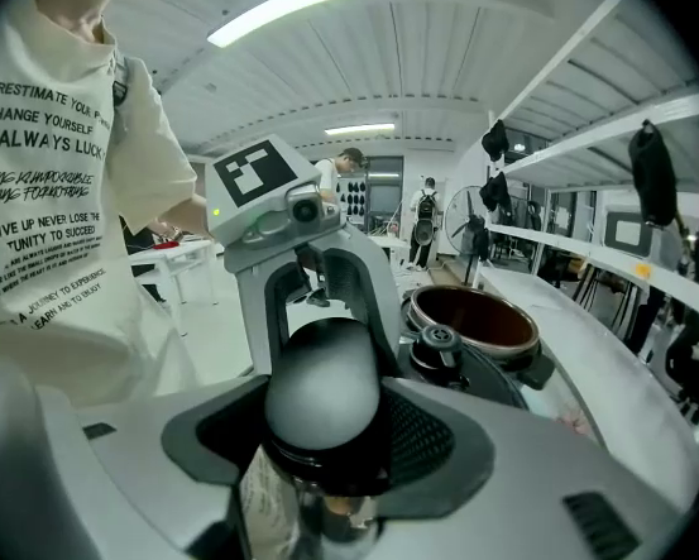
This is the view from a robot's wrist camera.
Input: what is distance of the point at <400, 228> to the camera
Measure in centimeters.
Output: Close to 471.5 centimeters.
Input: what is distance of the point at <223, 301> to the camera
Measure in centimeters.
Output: Close to 221.0 centimeters.
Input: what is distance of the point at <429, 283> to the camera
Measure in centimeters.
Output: Close to 311.1 centimeters.
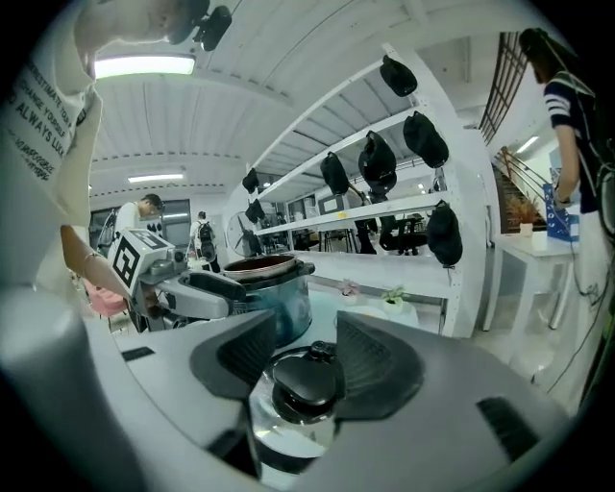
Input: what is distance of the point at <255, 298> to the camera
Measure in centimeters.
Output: Close to 28.2 centimeters.
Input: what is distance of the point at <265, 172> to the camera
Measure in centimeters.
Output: Close to 193.2 centimeters.
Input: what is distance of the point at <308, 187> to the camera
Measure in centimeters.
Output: Close to 164.7 centimeters.
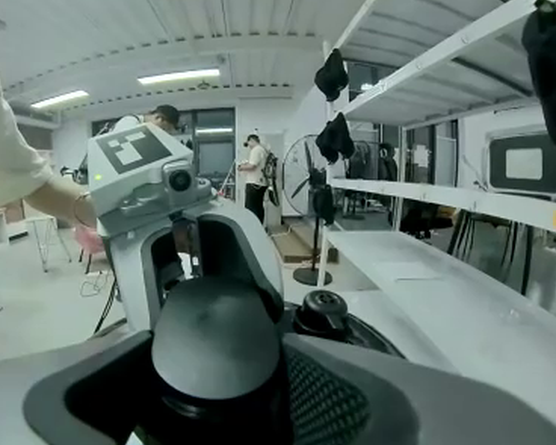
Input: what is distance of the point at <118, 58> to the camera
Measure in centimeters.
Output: Close to 232.5 centimeters.
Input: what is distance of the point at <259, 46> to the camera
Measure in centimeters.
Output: Close to 262.6 centimeters.
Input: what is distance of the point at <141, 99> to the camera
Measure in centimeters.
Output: Close to 403.2 centimeters.
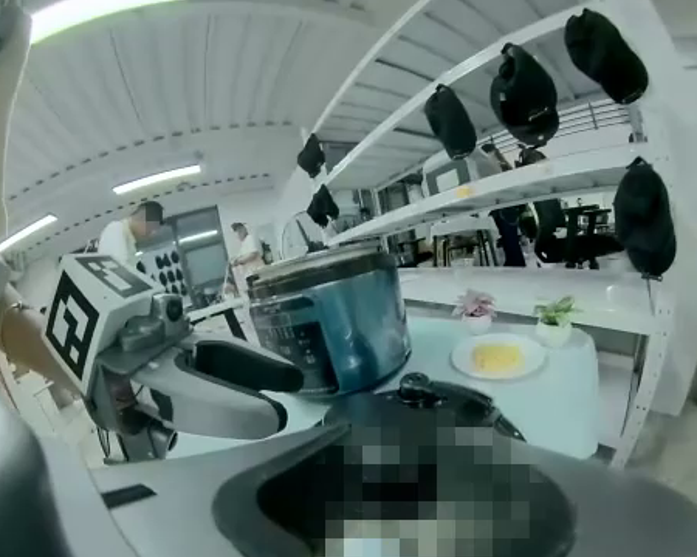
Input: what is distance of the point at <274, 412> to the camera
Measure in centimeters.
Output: Close to 12.3 centimeters.
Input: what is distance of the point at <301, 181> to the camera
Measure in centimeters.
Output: Close to 513.8 centimeters.
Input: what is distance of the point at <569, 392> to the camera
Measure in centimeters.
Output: Close to 18.6 centimeters.
